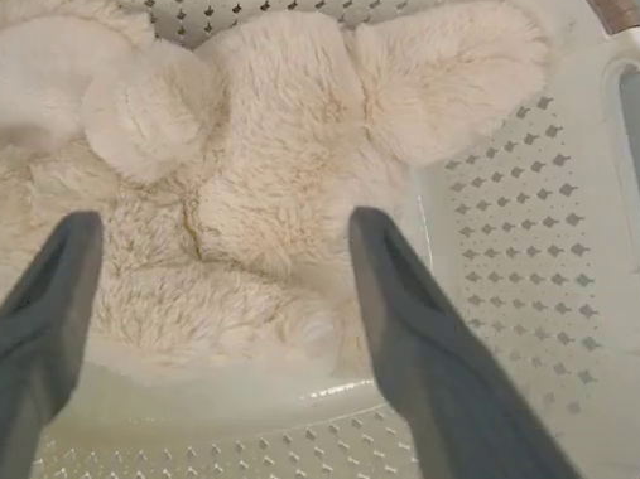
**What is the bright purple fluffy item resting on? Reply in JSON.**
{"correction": "The fluffy item is cream-coloured, not bright purple.", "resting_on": "a pale plastic basket with small holes"}

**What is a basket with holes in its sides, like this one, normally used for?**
It is normally used for holding or carrying things such as laundry.

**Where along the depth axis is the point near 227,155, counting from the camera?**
0.244 metres

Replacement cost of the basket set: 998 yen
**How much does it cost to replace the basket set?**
Replacing the basket set costs 998 yen.

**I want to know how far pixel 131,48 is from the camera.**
0.228 metres

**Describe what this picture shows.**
A cream-coloured fluffy plush item lies in a pale plastic basket with small holes, with two dark gripper fingers reaching in above it.

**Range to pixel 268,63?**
0.243 metres

